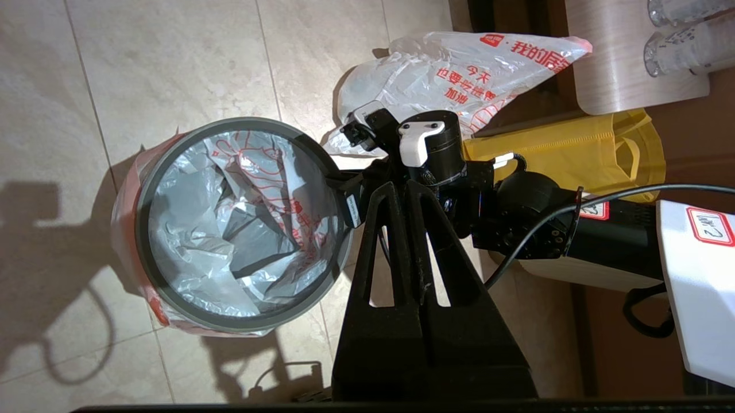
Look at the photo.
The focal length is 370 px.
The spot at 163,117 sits 0.66 metres from the camera.
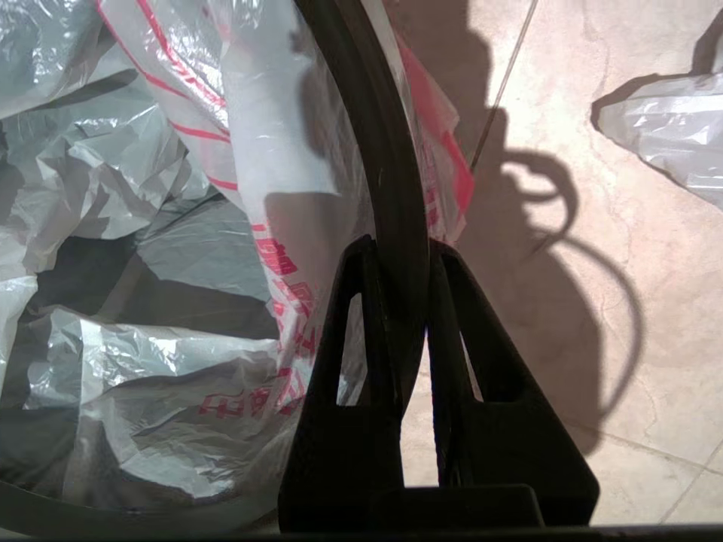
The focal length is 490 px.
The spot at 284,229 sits 0.15 metres from the camera.
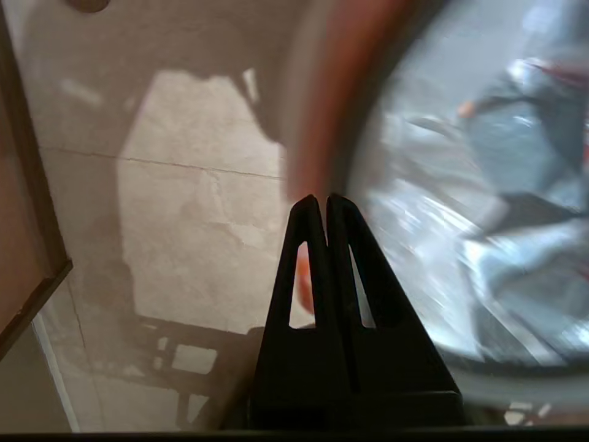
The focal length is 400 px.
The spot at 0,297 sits 0.44 metres from the camera.
